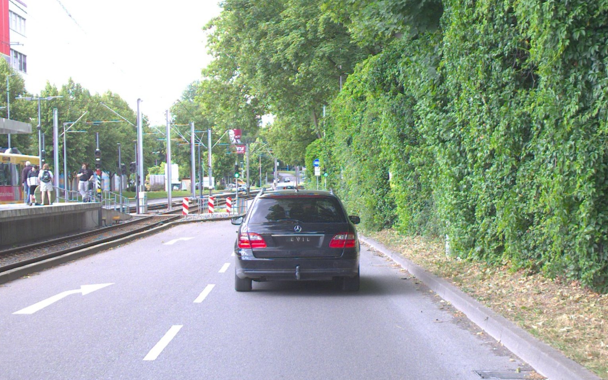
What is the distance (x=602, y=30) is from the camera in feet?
47.7

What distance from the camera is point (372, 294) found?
19.1 metres

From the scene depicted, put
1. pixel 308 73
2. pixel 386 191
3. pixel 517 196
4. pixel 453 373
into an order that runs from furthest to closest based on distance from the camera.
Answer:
pixel 308 73, pixel 386 191, pixel 517 196, pixel 453 373

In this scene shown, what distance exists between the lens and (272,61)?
5546 centimetres

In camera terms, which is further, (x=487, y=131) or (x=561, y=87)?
(x=487, y=131)

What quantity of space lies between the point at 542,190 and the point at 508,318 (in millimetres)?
3482

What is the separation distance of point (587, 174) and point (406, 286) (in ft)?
20.1

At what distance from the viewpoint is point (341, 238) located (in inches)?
713

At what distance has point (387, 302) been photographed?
1801cm

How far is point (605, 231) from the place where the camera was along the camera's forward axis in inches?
584

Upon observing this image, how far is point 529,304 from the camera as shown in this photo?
1516 cm

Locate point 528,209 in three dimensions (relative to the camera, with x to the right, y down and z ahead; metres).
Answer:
(2.95, 0.25, 17.83)

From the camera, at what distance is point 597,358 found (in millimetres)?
10840

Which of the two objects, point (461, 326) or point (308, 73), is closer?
point (461, 326)

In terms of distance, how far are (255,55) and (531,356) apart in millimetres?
46743

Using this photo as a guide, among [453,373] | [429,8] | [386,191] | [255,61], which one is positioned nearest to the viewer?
[453,373]

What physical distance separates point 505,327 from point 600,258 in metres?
2.10

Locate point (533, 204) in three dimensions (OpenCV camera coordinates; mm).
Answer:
(2999, 188, 17708)

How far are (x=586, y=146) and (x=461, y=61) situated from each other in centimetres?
525

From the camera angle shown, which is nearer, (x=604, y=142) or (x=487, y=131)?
(x=604, y=142)

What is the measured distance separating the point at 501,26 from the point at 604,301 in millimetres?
4101

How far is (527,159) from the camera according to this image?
18.2 metres

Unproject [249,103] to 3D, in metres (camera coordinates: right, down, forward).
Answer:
(-2.88, -4.51, 71.07)
